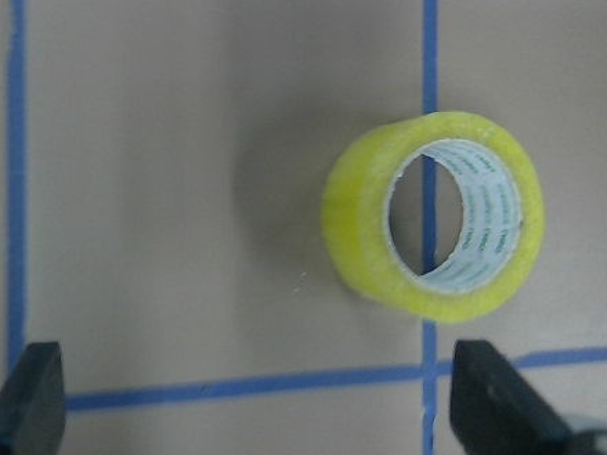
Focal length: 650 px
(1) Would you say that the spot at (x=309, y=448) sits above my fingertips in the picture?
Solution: No.
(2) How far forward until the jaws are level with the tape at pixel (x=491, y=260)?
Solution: ~20.4 cm.
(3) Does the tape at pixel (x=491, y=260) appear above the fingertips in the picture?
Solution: Yes.
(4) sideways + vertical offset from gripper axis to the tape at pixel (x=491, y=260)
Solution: 14.2 cm right, 3.5 cm down.
